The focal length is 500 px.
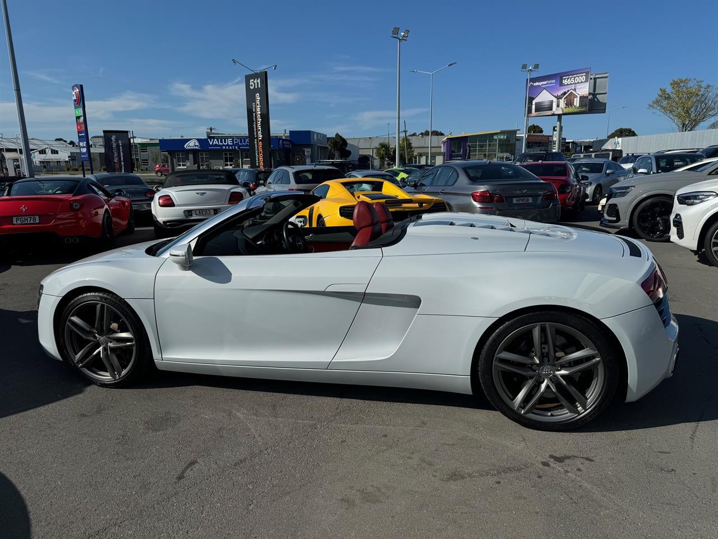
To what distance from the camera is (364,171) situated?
13008 millimetres

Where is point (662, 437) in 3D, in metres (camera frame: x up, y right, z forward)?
(-0.92, 1.67, 2.75)

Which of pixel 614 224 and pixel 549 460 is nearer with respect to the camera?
pixel 549 460

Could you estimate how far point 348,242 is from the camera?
3818mm

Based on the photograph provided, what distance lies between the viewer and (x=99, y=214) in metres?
8.37

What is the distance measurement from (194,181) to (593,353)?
1018 centimetres

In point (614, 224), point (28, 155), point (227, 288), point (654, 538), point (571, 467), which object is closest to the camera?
point (654, 538)

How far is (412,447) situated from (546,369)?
0.85 metres

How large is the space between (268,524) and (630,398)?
199 centimetres

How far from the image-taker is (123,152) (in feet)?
157

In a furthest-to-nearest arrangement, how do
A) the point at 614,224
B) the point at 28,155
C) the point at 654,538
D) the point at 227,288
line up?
the point at 28,155, the point at 614,224, the point at 227,288, the point at 654,538

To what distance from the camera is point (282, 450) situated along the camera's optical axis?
272 cm

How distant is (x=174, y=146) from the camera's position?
6000 cm

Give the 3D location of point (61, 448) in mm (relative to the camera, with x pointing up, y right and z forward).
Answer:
(-1002, -1663, 2789)

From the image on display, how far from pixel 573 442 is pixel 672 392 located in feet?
3.31

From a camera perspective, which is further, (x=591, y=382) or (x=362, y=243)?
(x=362, y=243)

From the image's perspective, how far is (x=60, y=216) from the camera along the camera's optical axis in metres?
7.70

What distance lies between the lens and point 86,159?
34.0 m

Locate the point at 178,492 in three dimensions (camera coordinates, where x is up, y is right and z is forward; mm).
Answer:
(-1068, -864, 2391)

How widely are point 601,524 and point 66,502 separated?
2402mm

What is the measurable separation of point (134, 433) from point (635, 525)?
262 cm

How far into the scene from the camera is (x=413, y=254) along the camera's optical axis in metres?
2.92

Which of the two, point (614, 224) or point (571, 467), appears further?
point (614, 224)
